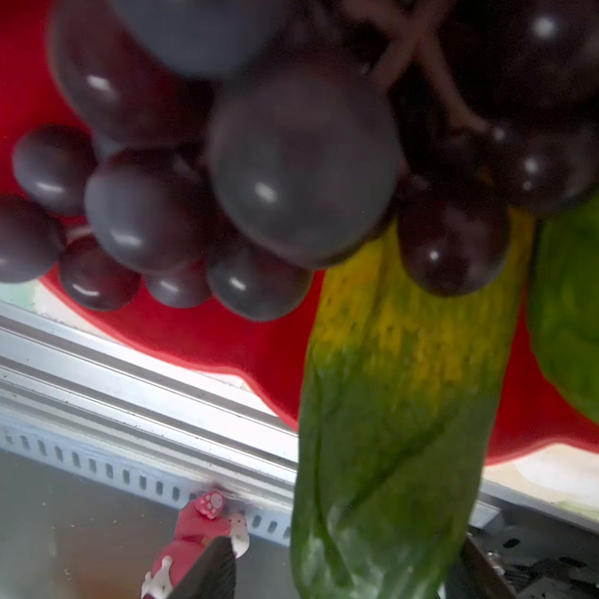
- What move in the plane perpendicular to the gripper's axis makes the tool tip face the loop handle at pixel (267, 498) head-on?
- not in this picture
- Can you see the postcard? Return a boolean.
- false
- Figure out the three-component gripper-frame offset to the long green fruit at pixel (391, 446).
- right by 0.009 m; up by 0.033 m; back by 0.003 m
